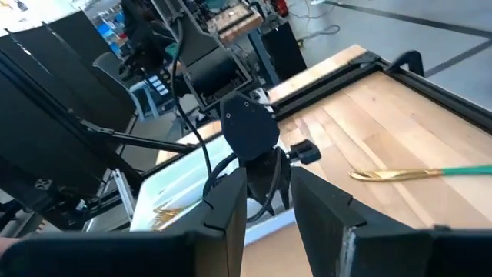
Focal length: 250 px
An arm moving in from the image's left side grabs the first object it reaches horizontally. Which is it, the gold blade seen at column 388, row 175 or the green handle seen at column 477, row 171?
the gold blade
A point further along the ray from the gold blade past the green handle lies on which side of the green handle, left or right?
right
